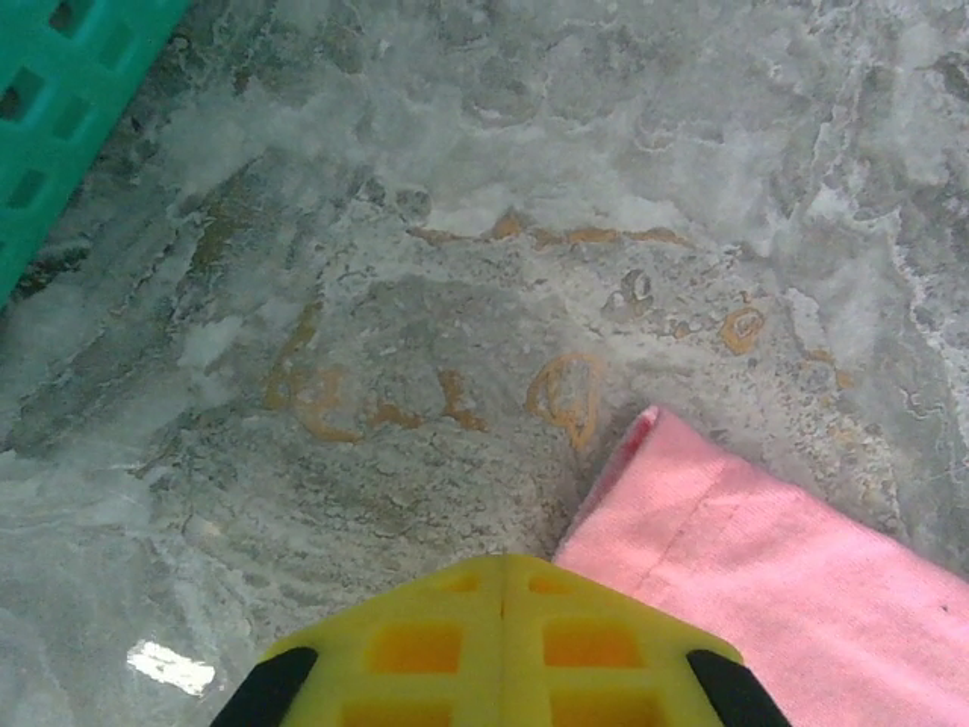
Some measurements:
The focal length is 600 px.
Along the direction of approach, how far does the basket seen at (x=76, y=56) lie ahead of the tips?
=> 1.9 cm
left/right + up/down from the gripper's centerline to the basket seen at (x=76, y=56)
=> left: 5.7 cm, up: 7.5 cm
fingers -> the pink cloth seen at (x=845, y=624): lateral, vertical, depth?
=> right: 6.6 cm, down: 2.2 cm, forward: 1.2 cm
